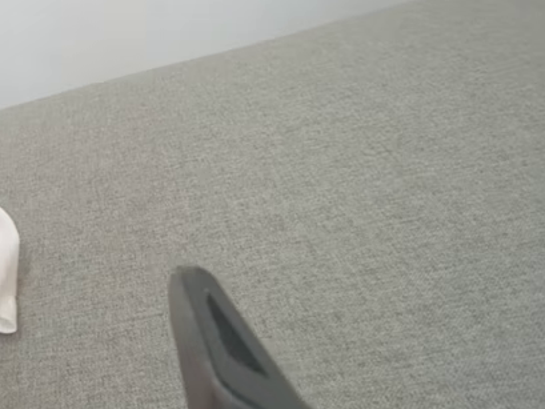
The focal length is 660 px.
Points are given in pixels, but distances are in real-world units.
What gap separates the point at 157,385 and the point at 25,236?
0.341ft

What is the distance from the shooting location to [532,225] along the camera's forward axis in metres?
0.247

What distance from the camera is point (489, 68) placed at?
35.2 centimetres

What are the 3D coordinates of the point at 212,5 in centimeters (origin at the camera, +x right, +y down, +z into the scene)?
(-5.2, -16.9, 58.3)

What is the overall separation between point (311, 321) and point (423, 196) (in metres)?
0.075

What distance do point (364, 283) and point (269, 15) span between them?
419 mm

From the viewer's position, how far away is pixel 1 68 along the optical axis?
21.84 inches

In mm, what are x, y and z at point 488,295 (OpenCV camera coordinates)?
(62, 28, 222)

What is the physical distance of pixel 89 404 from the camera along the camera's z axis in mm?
190

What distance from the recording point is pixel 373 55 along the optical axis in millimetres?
384

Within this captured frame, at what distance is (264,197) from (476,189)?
0.240 ft

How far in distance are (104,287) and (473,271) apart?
0.120 meters

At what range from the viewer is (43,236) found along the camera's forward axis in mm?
260

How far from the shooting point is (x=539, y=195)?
0.854 feet

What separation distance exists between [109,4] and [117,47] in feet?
0.119

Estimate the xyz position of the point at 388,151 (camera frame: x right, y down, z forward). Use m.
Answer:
(0.044, -0.021, 0.292)

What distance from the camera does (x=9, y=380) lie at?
0.646ft

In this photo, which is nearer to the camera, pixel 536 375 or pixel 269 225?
pixel 536 375

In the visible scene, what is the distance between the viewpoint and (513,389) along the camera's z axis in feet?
0.635
